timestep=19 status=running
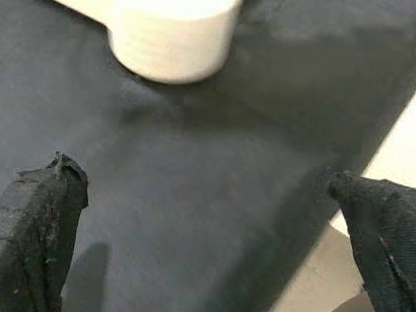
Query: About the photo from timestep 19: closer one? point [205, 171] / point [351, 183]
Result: point [351, 183]
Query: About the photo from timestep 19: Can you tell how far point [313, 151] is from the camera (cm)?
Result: 19.3 cm
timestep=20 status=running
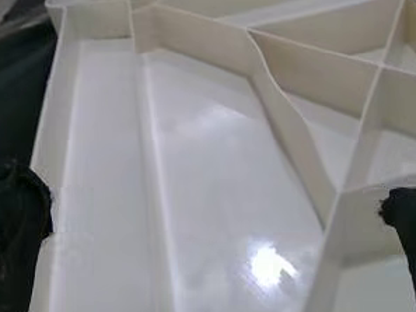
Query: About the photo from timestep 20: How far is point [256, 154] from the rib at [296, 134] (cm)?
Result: 1.9 cm
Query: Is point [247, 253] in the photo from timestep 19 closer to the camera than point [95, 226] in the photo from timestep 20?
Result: yes
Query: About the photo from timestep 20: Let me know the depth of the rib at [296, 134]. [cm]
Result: 23.7 cm
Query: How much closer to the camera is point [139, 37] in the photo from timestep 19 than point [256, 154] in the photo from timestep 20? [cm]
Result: 6.3 cm
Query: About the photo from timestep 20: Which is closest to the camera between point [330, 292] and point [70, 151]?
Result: point [330, 292]
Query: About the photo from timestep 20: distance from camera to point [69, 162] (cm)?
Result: 26.1 cm
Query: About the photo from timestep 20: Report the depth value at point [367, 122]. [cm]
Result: 22.2 cm
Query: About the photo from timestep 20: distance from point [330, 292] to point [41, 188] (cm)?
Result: 10.4 cm
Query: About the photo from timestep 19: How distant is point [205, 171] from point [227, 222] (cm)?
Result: 2.5 cm
